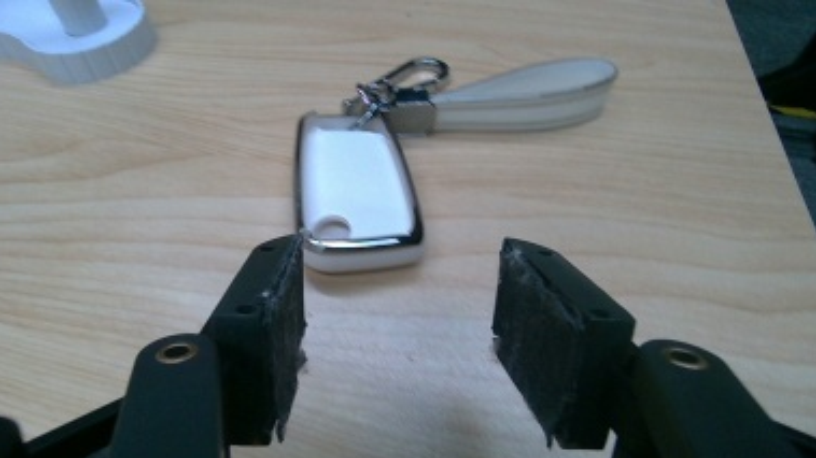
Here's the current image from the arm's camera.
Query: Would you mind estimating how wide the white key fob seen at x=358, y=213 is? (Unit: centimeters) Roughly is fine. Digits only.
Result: 4
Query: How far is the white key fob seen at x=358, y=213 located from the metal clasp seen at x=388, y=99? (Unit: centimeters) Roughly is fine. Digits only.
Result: 6
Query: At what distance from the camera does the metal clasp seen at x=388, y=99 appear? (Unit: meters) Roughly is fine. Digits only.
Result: 0.18
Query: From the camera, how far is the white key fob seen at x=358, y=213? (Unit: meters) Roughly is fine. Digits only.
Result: 0.15
